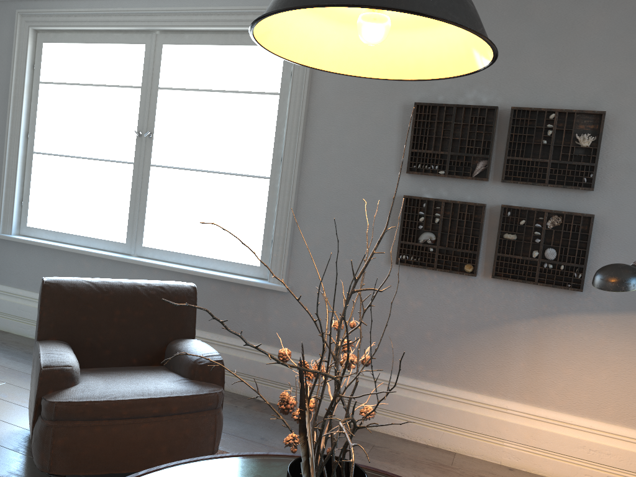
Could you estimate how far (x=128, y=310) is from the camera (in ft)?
9.48

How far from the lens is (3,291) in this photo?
4480 mm

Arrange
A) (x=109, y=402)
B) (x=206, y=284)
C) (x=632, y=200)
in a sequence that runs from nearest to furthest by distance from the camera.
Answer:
(x=109, y=402) → (x=632, y=200) → (x=206, y=284)

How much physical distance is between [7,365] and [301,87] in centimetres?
270

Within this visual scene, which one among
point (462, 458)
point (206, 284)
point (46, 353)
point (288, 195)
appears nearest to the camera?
point (46, 353)

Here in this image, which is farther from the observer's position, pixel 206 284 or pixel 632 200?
pixel 206 284

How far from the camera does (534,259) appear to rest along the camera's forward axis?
2997 millimetres

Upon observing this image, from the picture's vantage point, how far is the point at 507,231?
3038 mm

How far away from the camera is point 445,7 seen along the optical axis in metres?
0.93

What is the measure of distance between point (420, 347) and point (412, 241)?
64cm

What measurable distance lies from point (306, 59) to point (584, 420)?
262 cm

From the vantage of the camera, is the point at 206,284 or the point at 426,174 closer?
the point at 426,174

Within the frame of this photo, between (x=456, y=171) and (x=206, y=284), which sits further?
(x=206, y=284)

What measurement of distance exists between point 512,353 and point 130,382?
204 centimetres

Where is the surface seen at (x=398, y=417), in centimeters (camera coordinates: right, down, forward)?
(48, 109, 330)

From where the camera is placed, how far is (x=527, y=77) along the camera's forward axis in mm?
3055

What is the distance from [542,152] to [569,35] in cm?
64

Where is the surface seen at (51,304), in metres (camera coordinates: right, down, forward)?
(-1.32, 0.35, 2.73)

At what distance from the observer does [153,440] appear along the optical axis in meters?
2.28

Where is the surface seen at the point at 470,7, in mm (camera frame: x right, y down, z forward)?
(275, -411, 993)

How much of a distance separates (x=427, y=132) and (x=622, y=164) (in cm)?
104

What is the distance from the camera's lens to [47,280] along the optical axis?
2.77 m

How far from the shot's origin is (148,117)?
4.02 m
